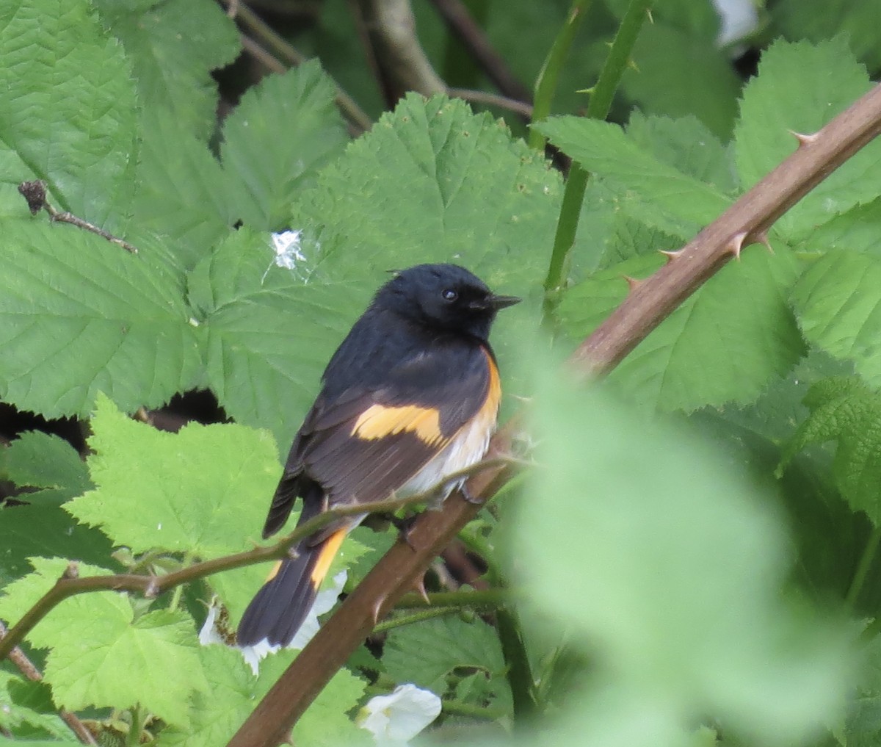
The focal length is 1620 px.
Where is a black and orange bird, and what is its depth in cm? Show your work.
Position in the image: (385, 423)
Endpoints: (245, 645), (475, 278)
Size in pixels = √((475 − 245)² + (645 − 278)²) = 433 px
Physical size ≈ 12.0 cm
Depth = focal length × physical size / size in pixels = 1620 × 12.0 / 433 = 44.9 cm
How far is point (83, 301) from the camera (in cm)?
43.4
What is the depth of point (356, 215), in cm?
50.6
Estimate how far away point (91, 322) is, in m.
0.43
